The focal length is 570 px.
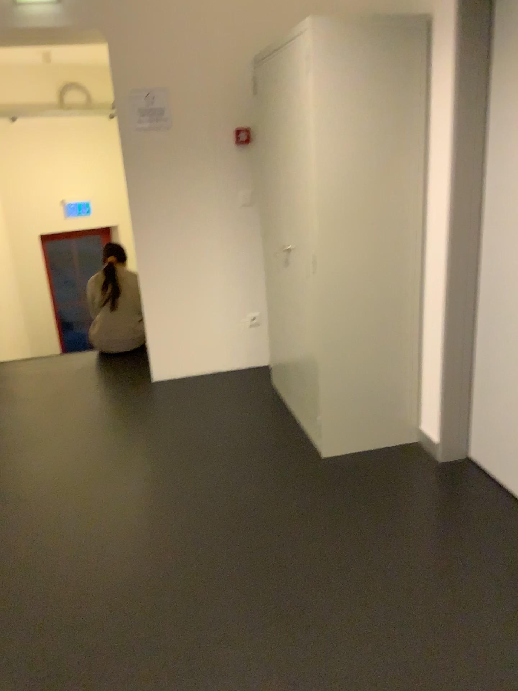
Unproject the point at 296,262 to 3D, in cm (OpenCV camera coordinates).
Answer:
(18, -35, 268)

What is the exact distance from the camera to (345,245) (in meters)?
2.50

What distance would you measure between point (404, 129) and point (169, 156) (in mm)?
1590

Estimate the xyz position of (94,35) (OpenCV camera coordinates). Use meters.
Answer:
(-0.92, -1.70, 3.23)

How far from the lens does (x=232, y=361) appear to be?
3975 mm

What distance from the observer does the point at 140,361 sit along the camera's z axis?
4.39 metres

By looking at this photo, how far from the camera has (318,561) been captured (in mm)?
2088

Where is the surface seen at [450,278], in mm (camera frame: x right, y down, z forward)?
(812, -252, 2420)

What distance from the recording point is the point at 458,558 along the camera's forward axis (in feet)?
6.77

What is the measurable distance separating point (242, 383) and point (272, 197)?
1.37 m

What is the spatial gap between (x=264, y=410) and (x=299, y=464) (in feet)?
2.18

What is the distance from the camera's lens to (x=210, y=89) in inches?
135

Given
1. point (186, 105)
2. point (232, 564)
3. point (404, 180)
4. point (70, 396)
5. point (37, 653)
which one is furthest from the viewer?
point (70, 396)

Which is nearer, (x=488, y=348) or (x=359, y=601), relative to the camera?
(x=359, y=601)

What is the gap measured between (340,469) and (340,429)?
0.19 m

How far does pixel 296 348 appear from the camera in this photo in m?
2.85

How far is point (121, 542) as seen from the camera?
7.42 feet

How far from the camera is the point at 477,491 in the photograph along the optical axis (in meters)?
2.45

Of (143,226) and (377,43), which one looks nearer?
(377,43)

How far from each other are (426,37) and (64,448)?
2.58 m

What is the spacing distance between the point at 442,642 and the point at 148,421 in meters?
2.04

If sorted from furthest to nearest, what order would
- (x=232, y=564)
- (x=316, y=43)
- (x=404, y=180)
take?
(x=404, y=180)
(x=316, y=43)
(x=232, y=564)

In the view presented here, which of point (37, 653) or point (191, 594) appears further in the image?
point (191, 594)
